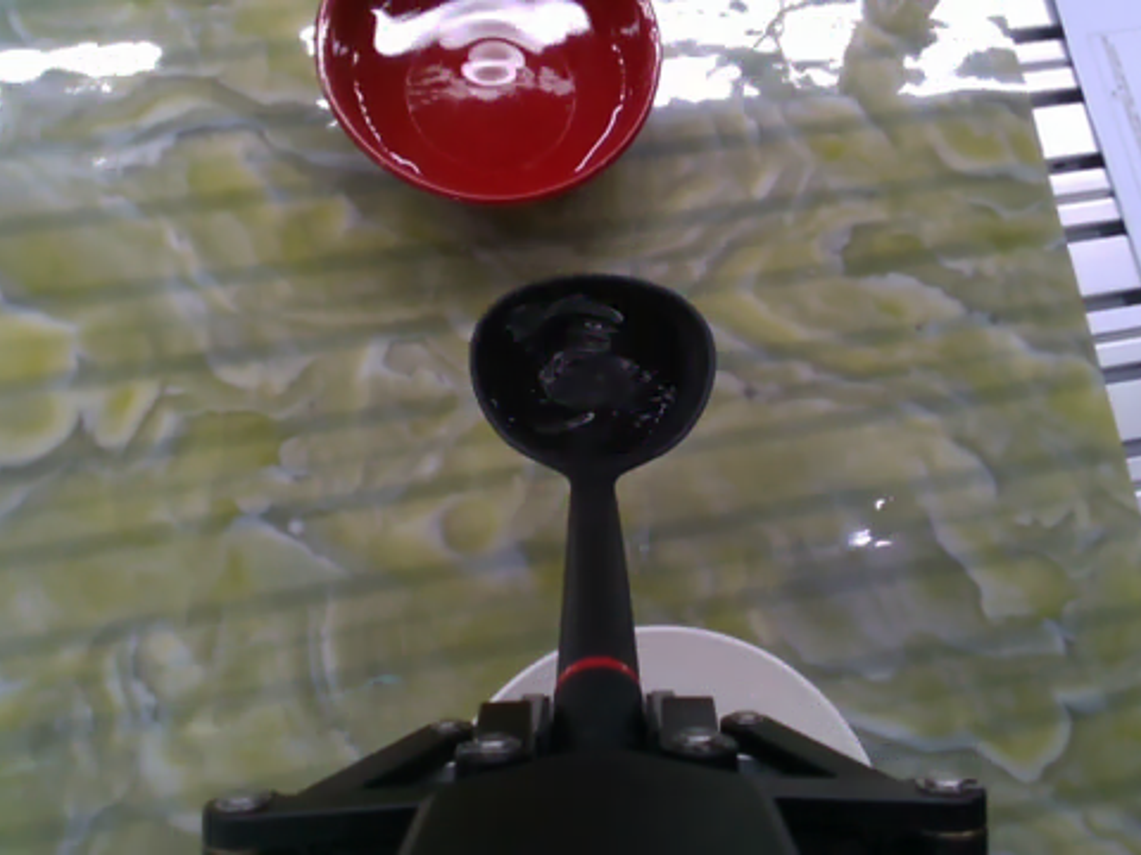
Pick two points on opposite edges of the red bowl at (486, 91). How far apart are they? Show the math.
Actual span: about 15.0 cm
Opposite edges: (329, 102), (652, 102)
Span in pixels = 652 - 329 = 323 px
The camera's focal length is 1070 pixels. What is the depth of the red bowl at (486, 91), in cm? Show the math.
Distance from the camera = focal length * actual span / span in pixels = 1070 * 15.0 / 323 = 49.7 cm
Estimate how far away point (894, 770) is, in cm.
50.9
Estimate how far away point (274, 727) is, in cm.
48.1
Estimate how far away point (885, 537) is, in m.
0.533
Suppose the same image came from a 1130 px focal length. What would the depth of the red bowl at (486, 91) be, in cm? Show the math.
Distance from the camera = focal length * actual span / span in pixels = 1130 * 15.0 / 323 = 52.5 cm
